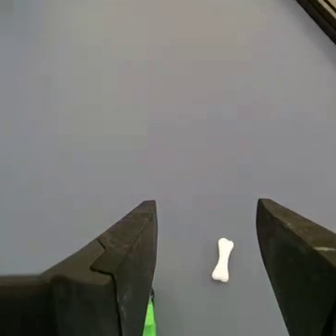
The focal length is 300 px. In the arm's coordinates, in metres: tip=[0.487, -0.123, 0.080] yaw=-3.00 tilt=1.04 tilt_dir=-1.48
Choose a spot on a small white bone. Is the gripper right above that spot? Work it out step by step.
Small white bone: at (223, 259)
Going straight down, the gripper lands at: (182, 288)
Offset right in the image: about 0.023 m
Offset up in the image: about 0.016 m
Image right, in the arm's axes = (cos(yaw), sin(yaw)) = (cos(-3.00), sin(-3.00)) = (-0.990, -0.141)
Image up, in the arm's axes = (-sin(yaw), cos(yaw)) = (0.141, -0.990)
Move = offset right * image right + offset up * image up = 0.023 * (-0.990, -0.141) + 0.016 * (0.141, -0.990) = (-0.021, -0.019) m
New position = tip + move = (0.487, -0.123) + (-0.021, -0.019) = (0.466, -0.142) m
Distance to move = sqrt((-0.021)^2 + (-0.019)^2) = 0.028 m
Lined up (within 0.02 m)? 0.028 >= 0.02, so no
